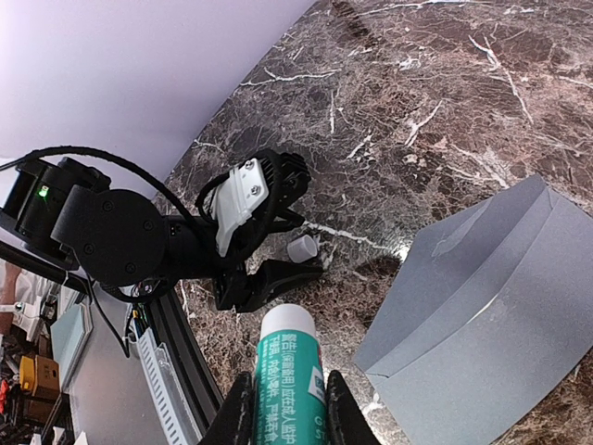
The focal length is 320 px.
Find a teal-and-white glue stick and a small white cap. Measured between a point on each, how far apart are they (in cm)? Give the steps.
Teal-and-white glue stick: pixel (289, 373), depth ≈ 8.5 cm
Small white cap: pixel (287, 317), depth ≈ 11.2 cm
Gap across the image ≈ 0.9 cm
Depth gap = 11.2 - 8.5 = 2.7 cm
Straight-line distance = √(gap across the image² + depth gap²) = √(0.9² + 2.7²) = 2.8 cm
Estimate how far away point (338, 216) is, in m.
0.333
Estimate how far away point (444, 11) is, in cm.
36.0
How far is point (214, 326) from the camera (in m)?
0.377
